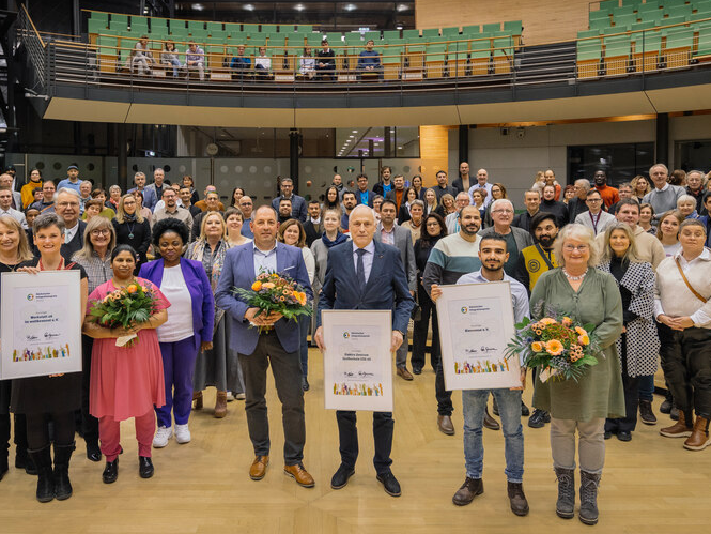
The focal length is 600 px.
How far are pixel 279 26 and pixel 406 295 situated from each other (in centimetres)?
1604

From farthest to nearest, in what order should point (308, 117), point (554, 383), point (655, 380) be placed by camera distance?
1. point (308, 117)
2. point (655, 380)
3. point (554, 383)

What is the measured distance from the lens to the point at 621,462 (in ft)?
14.0

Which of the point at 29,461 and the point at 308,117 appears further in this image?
the point at 308,117

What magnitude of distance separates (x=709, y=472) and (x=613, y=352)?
1411 mm

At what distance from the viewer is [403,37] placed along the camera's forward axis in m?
16.2

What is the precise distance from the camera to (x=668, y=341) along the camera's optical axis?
467 cm

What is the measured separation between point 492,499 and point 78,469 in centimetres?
277

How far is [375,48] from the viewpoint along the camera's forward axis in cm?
1546

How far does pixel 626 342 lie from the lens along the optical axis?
4.64 meters

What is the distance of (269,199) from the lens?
633 inches

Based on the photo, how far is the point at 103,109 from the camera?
43.5 feet

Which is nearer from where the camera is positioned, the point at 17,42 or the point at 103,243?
the point at 103,243

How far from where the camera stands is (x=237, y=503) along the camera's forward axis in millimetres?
3653

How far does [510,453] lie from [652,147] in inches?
519

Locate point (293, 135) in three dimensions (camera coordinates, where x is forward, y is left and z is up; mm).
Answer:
(15595, 1629, 3436)

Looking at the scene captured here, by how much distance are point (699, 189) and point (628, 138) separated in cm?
687

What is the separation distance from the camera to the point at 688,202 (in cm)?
617

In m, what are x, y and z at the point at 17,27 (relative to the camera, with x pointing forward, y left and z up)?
(14.74, 8.44, 5.98)

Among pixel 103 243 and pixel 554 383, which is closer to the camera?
pixel 554 383

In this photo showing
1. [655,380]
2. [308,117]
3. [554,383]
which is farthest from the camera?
[308,117]

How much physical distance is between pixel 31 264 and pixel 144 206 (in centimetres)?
629

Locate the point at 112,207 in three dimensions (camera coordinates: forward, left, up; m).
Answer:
(8.28, 3.38, 0.83)
